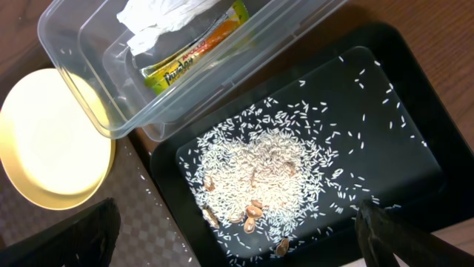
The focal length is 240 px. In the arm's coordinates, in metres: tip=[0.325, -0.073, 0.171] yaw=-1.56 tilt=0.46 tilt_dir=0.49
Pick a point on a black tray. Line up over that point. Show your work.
Black tray: at (433, 210)
Spot straight below the gripper: (271, 160)
Error right in the picture ≈ 0.156 m
Error up in the picture ≈ -0.043 m
Picture right, in the arm's axes = (cos(yaw), sin(yaw)) = (cos(-1.56), sin(-1.56)) = (0.011, -1.000)
Picture up, in the arm's axes = (-sin(yaw), cos(yaw)) = (1.000, 0.011)
Move = error right * picture right + error up * picture up = 0.156 * (0.011, -1.000) + (-0.043) * (1.000, 0.011) = (-0.041, -0.156) m
Goal = tip + move = (0.325, -0.073) + (-0.041, -0.156) = (0.284, -0.229) m
Distance to move = sqrt((-0.041)^2 + (-0.156)^2) = 0.161 m
Lined up before the move (within 0.02 m)? 0.161 >= 0.02, so no
